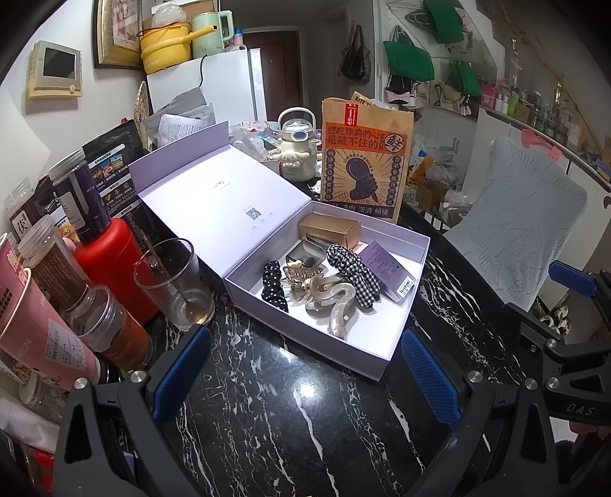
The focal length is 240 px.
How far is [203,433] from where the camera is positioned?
0.634 feet

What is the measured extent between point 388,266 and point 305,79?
384.9 centimetres

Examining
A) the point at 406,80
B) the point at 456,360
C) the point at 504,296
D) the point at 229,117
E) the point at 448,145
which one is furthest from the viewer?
the point at 448,145

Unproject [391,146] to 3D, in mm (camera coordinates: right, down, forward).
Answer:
(143, -184, 334)

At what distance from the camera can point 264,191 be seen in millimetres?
387

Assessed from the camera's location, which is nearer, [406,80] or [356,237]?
[356,237]

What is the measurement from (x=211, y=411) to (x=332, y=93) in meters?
3.165

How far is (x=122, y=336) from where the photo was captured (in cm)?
21.2

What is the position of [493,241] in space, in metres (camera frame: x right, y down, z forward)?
(0.678, -0.064, 0.640)

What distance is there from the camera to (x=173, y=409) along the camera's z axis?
6.4 centimetres

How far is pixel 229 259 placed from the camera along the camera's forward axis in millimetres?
304

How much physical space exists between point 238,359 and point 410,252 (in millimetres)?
309

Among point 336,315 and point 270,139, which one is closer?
point 336,315

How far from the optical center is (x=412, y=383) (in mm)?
228

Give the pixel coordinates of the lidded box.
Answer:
[385,355]

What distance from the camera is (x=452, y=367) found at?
70mm

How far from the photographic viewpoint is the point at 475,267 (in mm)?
686

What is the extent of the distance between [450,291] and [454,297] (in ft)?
0.040

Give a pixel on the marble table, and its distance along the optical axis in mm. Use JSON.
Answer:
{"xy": [267, 421], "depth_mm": 210}
